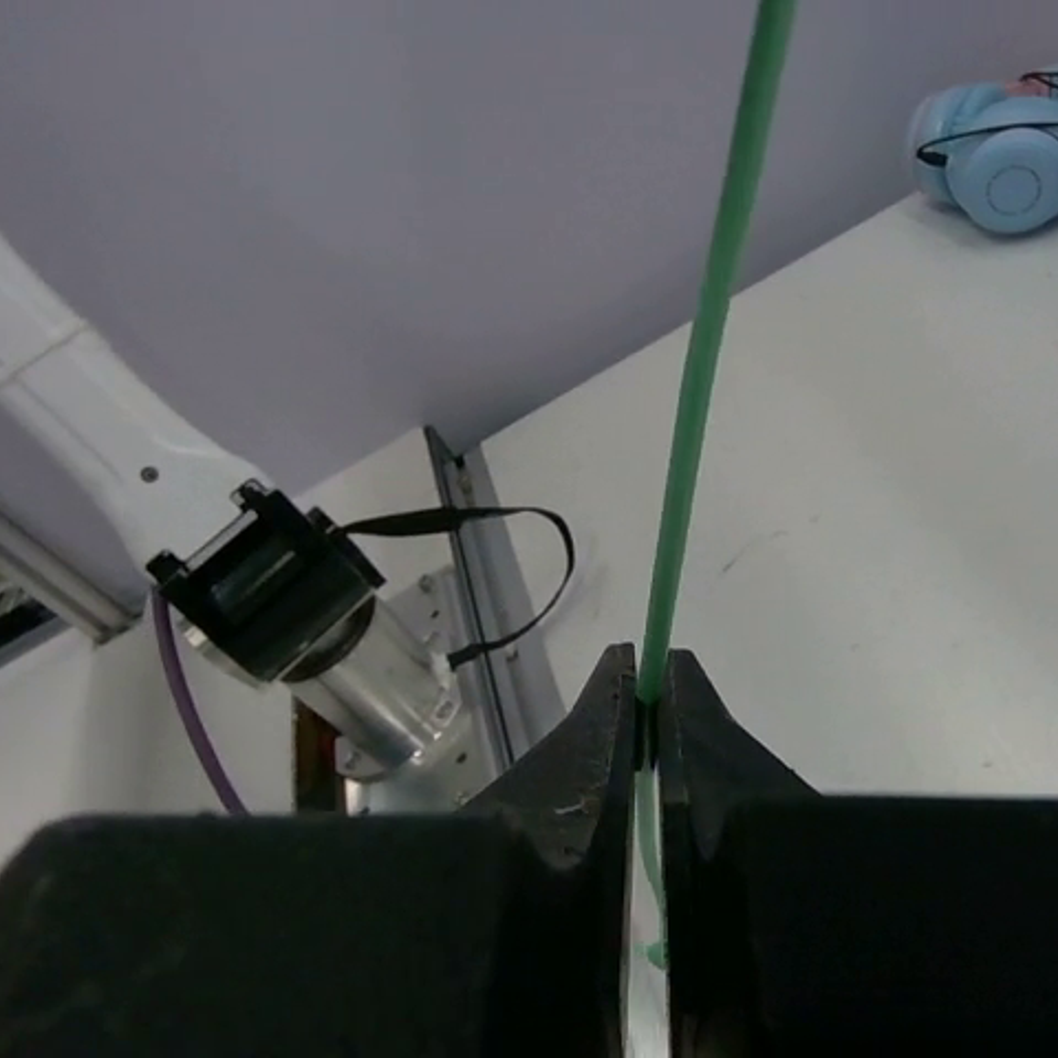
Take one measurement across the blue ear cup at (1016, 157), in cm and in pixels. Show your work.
Real size ~ 8.2 cm
Endpoints: (986, 108), (1053, 217)
Size in pixels = sqrt((1053 - 986)**2 + (217 - 108)**2) = 128 px
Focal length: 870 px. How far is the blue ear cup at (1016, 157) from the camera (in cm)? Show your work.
Depth = focal length * real size / size in pixels = 870 * 8.2 / 128 = 55.7 cm
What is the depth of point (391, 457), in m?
0.708
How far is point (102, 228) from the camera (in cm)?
55.8
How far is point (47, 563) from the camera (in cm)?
66.9
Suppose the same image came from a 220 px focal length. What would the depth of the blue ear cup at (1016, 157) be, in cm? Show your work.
Depth = focal length * real size / size in pixels = 220 * 8.2 / 128 = 14.1 cm
